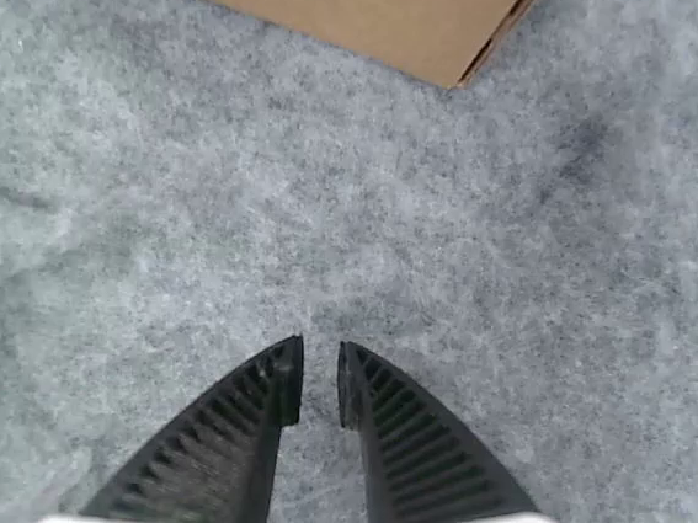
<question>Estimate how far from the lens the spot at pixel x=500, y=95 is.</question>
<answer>15.2 cm</answer>
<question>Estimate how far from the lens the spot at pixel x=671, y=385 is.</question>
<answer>14.9 cm</answer>
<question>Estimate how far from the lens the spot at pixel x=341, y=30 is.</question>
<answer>14.2 cm</answer>
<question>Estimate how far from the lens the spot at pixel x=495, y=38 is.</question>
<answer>13.0 cm</answer>
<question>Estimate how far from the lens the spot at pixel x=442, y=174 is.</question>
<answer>14.9 cm</answer>
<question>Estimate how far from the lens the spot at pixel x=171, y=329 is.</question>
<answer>13.9 cm</answer>
